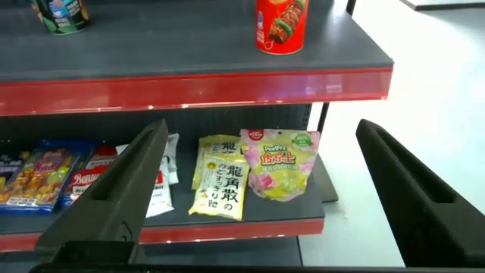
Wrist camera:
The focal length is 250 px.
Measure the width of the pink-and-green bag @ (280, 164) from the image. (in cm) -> I'd put it at 15.2 centimeters.
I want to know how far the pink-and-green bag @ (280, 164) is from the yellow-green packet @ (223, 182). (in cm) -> About 16.9 centimeters.
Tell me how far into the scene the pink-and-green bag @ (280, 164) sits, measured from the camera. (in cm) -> The camera is 58.3 centimeters from the pink-and-green bag @ (280, 164).
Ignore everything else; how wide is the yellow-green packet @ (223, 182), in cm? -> Close to 11.8 centimeters.
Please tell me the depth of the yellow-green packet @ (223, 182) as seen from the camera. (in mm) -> Around 661 millimeters.
